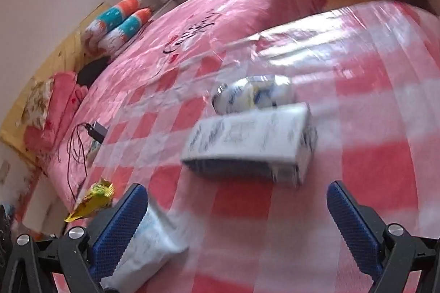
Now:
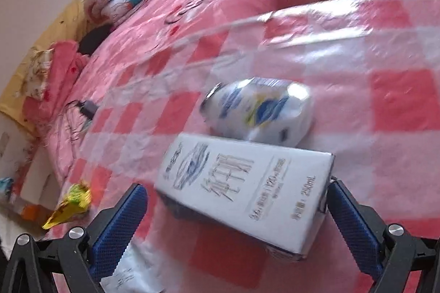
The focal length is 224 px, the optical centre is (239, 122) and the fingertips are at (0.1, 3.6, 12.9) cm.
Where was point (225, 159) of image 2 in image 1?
[236, 124]
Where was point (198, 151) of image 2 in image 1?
[215, 125]
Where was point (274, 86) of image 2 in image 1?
[265, 80]
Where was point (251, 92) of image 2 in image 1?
[249, 86]
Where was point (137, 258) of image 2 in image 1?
[163, 224]
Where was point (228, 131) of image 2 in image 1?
[235, 111]
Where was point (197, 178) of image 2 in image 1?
[218, 140]
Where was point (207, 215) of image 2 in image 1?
[228, 157]
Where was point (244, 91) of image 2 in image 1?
[244, 87]
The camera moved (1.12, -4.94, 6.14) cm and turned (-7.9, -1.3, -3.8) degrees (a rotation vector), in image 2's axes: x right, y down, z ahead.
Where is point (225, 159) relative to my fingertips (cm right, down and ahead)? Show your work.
Match in image 1: (236, 124)
Lens distortion: small
Corrected for the turn = (236, 124) rotated by (7.9, 1.3, 3.8) degrees = (242, 93)
Disparity in y = 93 − 159 = -66 px
Pixels from centre = 93 − 122 = -29 px
Depth = (focal length × move down − pixels from centre × move ahead) / disparity = (224 × (-4.94) − (-29) × 6.14) / (-66) = (-1106.56 − (-178.06)) / (-66) = -928.5 / (-66) = 14.1 cm
Right of the camera = (x − centre x) × depth / focal length = (225 − 239) × 14.1 / 224 = -0.9 cm
Down from the camera = (y − centre y) × depth / focal length = (159 − 122) × 14.1 / 224 = 2.3 cm
From the fingertips = (right, down, depth) − fingertips = (-0.9, 2.3, 14.1) − (0.1, 3.6, 12.9) = (-1.0, -1.3, 1.2) cm
Between the fingers? maybe
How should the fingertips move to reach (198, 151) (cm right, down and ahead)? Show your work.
Match in image 1: (215, 125)
Lens distortion: small
Corrected for the turn = (215, 125) rotated by (7.9, 1.3, 3.8) degrees = (221, 93)
Disparity in y = 93 − 151 = -58 px
Pixels from centre = 93 − 122 = -29 px
Depth = (focal length × move down − pixels from centre × move ahead) / disparity = (224 × (-4.94) − (-29) × 6.14) / (-58) = (-1106.56 − (-178.06)) / (-58) = -928.5 / (-58) = 16.0 cm
Right of the camera = (x − centre x) × depth / focal length = (198 − 239) × 16.0 / 224 = -2.9 cm
Down from the camera = (y − centre y) × depth / focal length = (151 − 122) × 16.0 / 224 = 2.1 cm
From the fingertips = (right, down, depth) − fingertips = (-2.9, 2.1, 16.0) − (0.1, 3.6, 12.9) = (-3.0, -1.5, 3.1) cm
Between the fingers? no
